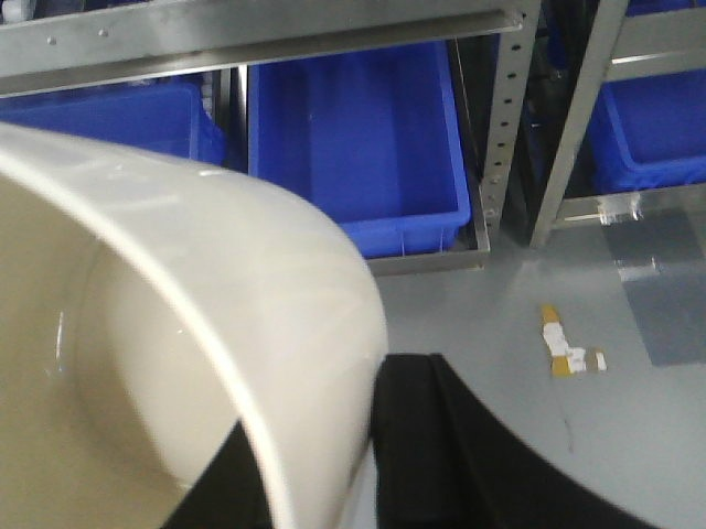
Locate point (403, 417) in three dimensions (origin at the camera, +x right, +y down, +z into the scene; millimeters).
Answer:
(8, 29, 94)

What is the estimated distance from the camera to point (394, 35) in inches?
22.61

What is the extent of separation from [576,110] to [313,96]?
581 millimetres

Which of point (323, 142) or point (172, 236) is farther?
point (323, 142)

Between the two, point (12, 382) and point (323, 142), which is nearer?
point (12, 382)

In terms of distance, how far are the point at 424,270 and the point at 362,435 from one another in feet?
3.58

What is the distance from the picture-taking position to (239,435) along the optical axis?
8.3cm

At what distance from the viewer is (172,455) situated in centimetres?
18.0

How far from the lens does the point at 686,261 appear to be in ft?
3.52

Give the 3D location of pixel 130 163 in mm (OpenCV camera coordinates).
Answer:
(-41, -15, 101)

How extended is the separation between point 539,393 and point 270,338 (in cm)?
103.7

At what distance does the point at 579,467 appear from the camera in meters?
1.00

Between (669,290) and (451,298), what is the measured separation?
0.41 meters

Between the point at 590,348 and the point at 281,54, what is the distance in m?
0.80

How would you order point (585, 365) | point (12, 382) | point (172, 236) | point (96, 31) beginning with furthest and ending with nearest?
point (585, 365) → point (96, 31) → point (12, 382) → point (172, 236)

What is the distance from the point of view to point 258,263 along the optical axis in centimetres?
9.6

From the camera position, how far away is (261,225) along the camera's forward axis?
4.18 inches

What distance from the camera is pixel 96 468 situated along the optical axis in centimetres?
17.5

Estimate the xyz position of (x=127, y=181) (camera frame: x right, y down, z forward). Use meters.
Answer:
(-0.038, -0.011, 0.092)

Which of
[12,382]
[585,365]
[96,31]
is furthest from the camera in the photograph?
[585,365]

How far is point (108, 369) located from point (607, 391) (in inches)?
39.73

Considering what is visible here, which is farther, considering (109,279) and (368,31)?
(368,31)

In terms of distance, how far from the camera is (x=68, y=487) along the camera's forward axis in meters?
0.17
